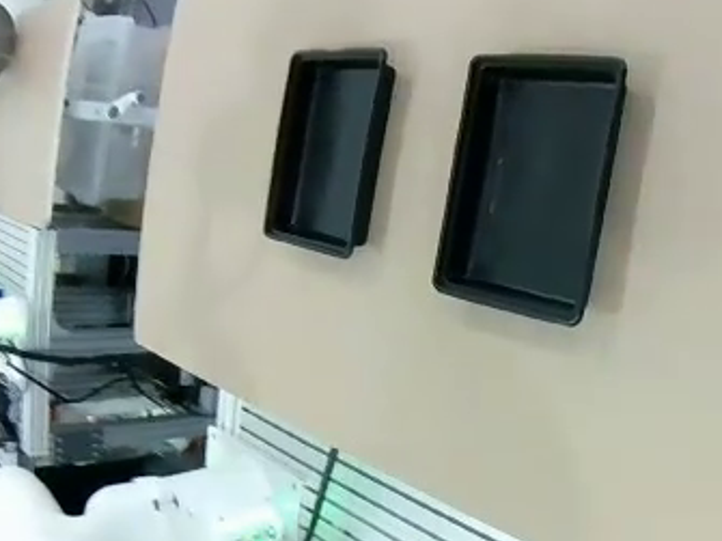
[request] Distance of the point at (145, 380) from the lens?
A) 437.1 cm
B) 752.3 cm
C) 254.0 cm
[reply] C
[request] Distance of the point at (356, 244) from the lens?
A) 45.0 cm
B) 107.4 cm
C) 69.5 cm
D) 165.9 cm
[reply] C
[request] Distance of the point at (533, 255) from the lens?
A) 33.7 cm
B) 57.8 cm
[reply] B
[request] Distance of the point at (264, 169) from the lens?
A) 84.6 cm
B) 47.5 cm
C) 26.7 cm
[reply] A
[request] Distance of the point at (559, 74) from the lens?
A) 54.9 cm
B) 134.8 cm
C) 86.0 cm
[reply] A
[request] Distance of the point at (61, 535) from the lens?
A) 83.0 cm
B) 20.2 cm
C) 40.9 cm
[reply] A
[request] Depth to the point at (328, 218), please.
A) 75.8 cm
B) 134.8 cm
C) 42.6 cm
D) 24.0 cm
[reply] A
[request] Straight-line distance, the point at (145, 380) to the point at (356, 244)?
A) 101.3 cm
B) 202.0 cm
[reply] B
